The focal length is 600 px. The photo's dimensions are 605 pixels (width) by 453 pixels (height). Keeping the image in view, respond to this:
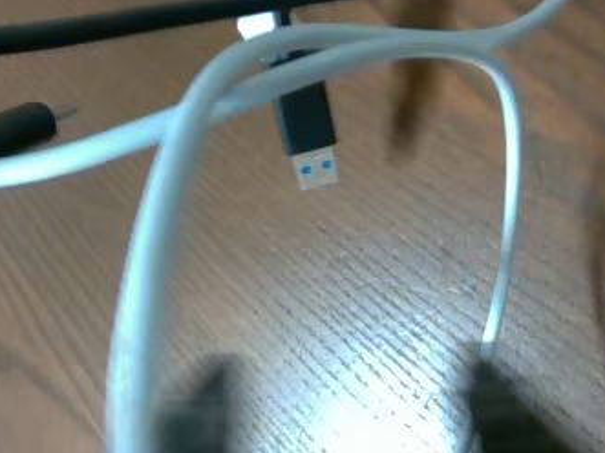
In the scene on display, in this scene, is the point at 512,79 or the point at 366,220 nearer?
the point at 512,79

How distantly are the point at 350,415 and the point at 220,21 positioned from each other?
0.506 ft

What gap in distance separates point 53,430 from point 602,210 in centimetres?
24.0

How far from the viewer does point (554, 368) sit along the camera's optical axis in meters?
0.163

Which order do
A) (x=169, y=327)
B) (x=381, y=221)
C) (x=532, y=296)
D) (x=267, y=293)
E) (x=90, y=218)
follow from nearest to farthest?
(x=532, y=296), (x=381, y=221), (x=267, y=293), (x=169, y=327), (x=90, y=218)

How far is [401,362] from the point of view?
18.7 cm

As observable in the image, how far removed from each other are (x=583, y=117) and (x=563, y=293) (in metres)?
0.050

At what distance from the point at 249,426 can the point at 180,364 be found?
3.8 centimetres

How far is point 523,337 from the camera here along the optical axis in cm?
16.8

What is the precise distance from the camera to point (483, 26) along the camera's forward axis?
0.582 feet

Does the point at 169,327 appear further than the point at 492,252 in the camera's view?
Yes

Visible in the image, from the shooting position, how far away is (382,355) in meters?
0.190

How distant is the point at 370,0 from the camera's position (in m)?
0.198

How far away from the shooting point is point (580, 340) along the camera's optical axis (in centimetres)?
16.0

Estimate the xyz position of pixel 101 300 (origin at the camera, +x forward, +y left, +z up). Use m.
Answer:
(0.259, 0.085, -0.031)

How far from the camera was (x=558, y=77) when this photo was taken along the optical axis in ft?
0.543

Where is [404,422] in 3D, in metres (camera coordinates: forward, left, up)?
(0.185, -0.032, -0.061)

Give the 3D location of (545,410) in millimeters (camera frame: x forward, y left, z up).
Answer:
(164, -68, -51)

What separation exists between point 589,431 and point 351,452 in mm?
73

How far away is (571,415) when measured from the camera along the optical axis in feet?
0.526

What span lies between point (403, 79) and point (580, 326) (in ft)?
0.302

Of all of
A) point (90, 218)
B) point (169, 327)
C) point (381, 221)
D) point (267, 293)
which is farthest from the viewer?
point (90, 218)

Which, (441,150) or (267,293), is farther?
(267,293)
